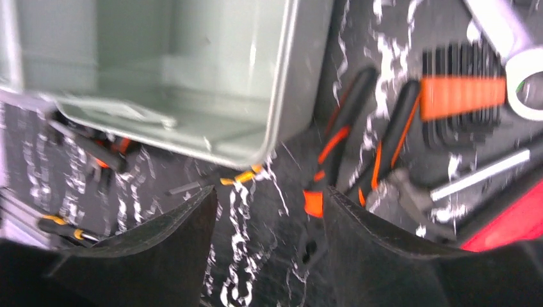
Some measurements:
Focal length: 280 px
fingertips to the hammer seen at [417, 198] along approach axis: 2.8cm
the silver wrench seen at [500, 23] distance along gripper axis: 9.9cm
lateral correction for the hammer seen at [417, 198]: right: 11.4cm
